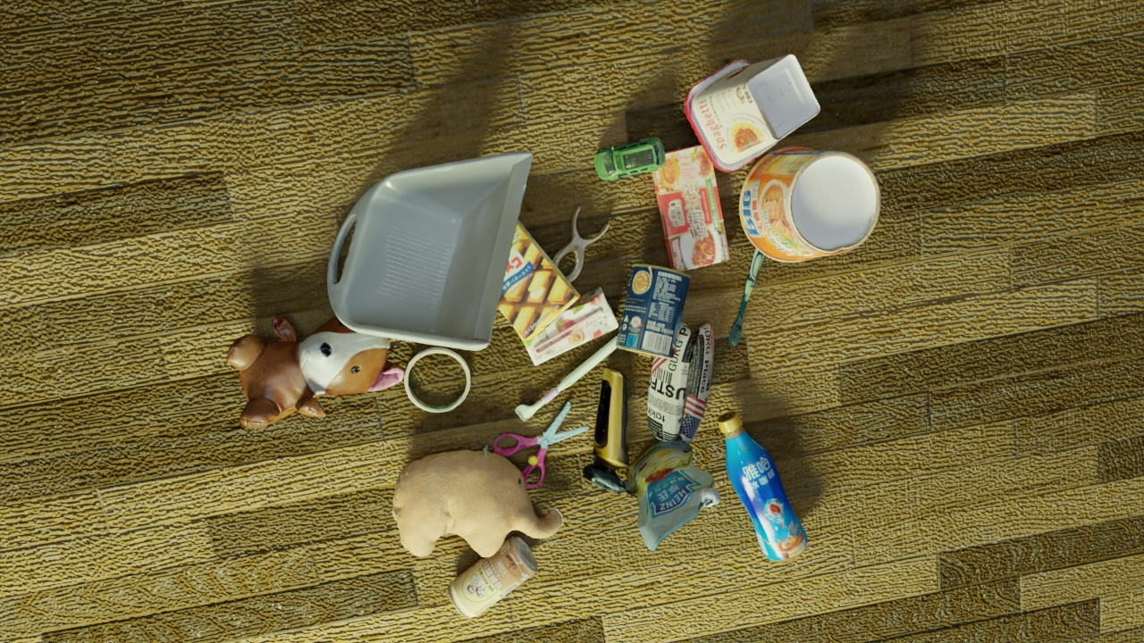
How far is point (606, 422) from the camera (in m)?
1.057
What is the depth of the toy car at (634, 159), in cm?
101.4
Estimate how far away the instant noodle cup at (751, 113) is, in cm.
97.1
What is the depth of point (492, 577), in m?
1.082
